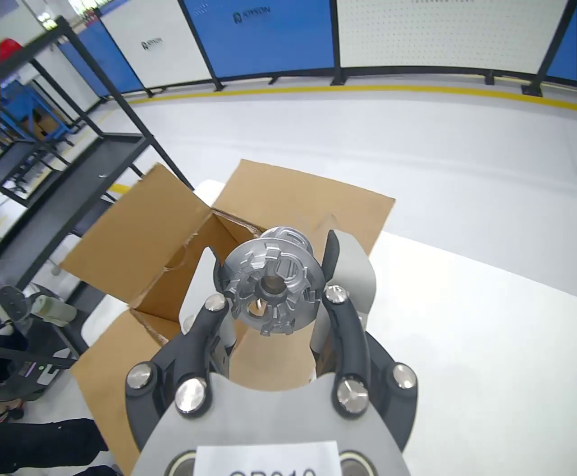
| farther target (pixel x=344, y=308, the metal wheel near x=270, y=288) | the metal wheel near x=270, y=288 |
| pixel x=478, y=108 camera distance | 1.42m |
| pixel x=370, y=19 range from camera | 1.51m |
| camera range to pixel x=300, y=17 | 1.61m |
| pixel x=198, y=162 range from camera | 1.82m |
